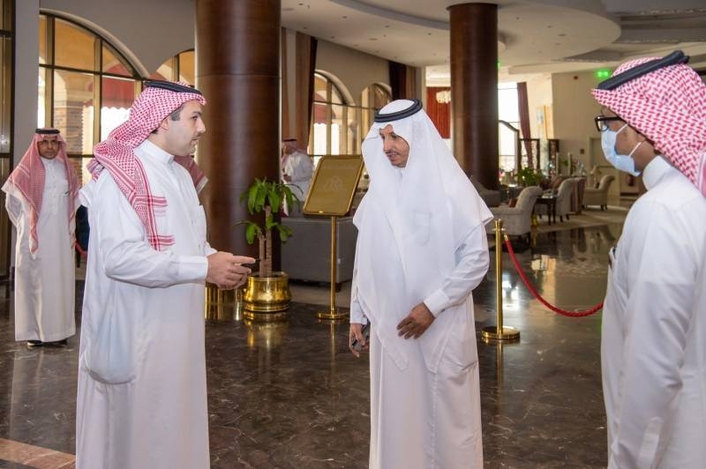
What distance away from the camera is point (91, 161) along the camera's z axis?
2.61 meters

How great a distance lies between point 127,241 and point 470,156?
13152mm

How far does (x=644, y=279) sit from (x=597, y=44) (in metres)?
19.5

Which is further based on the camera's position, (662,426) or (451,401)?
(451,401)

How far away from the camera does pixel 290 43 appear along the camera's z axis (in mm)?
16281

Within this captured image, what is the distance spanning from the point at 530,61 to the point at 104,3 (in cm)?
1389

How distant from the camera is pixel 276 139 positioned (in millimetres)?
8141

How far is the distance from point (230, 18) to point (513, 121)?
76.6 feet

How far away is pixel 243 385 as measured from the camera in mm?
4785

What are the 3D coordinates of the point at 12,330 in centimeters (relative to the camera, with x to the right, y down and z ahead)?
(-298, 84, 645)

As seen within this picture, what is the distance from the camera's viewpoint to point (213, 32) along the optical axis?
310 inches

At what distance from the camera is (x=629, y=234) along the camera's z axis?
170 centimetres

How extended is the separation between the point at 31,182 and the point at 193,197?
3.74 metres

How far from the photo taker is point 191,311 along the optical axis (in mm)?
2570

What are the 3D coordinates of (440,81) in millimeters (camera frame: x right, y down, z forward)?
(3342, -5827, 28000)

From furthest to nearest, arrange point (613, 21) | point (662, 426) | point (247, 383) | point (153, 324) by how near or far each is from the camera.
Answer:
point (613, 21), point (247, 383), point (153, 324), point (662, 426)

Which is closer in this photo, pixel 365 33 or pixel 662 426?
pixel 662 426

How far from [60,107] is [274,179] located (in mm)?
5483

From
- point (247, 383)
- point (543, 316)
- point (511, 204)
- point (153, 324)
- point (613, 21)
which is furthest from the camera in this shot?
point (613, 21)

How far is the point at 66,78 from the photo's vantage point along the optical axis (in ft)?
38.7

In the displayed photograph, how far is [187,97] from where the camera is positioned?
8.46 ft

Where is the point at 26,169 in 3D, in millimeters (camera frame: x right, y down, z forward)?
(-2597, -515, 5844)

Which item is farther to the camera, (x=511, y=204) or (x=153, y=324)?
(x=511, y=204)
